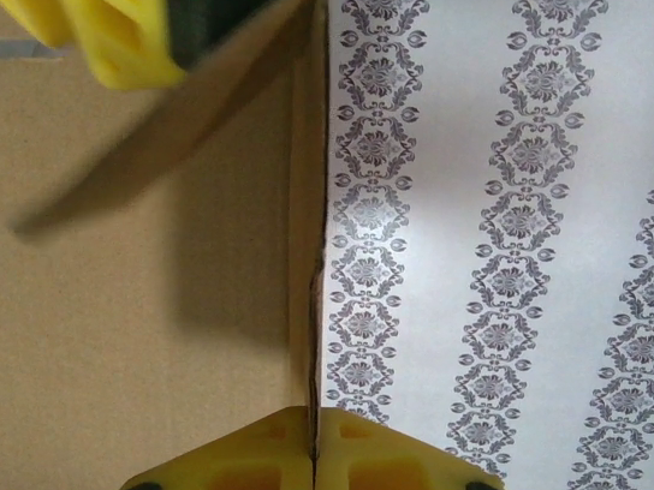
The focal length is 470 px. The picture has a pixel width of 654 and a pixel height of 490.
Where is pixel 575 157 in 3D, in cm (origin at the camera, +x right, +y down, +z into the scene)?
(21.0, -7.4, 40.9)

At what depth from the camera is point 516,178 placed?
1.379ft

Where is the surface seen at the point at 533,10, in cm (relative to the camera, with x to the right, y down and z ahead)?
(16.0, -18.3, 37.5)

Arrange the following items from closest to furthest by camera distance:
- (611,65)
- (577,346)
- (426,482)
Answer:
(426,482)
(611,65)
(577,346)

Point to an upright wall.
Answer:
(102, 322)

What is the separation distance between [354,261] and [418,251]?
6.2 centimetres

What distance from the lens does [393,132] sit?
41.8 cm

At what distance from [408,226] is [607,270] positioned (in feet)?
0.606

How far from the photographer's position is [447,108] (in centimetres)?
40.7

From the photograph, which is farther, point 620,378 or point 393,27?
point 620,378

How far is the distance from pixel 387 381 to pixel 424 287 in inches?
4.55

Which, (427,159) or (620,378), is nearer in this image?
(427,159)

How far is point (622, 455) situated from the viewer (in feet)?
1.646

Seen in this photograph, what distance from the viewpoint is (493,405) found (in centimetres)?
50.0

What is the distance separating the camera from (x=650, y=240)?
1.393 feet

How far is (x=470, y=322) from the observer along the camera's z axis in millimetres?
471

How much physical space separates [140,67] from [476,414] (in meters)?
0.520

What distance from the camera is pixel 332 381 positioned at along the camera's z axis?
0.512 m
